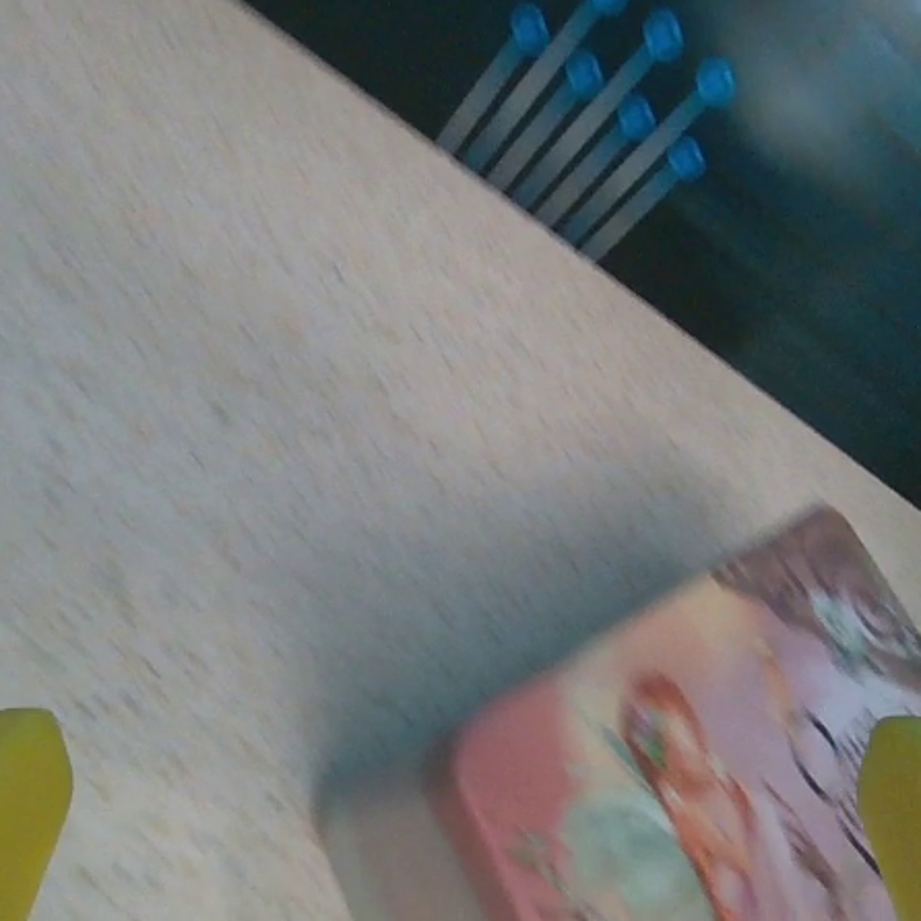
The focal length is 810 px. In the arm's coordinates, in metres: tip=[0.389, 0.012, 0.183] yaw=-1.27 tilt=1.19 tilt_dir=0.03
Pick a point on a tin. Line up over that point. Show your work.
Tin: at (719, 760)
Spot straight below the gripper: (102, 910)
Error right in the picture ≈ 0.146 m
Error up in the picture ≈ 0.043 m
Picture right, in the arm's axes = (cos(yaw), sin(yaw)) = (cos(-1.27), sin(-1.27)) = (0.296, -0.955)
Picture up, in the arm's axes = (-sin(yaw), cos(yaw)) = (0.955, 0.296)
Move = error right × picture right + error up × picture up = 0.146 × (0.296, -0.955) + 0.043 × (0.955, 0.296) = (0.084, -0.127) m
New position = tip + move = (0.389, 0.012) + (0.084, -0.127) = (0.473, -0.115) m
Distance to move = √(0.084² + (-0.127)²) = 0.152 m
Already lined up (within 0.02 m)? 0.152 ≥ 0.02, so no
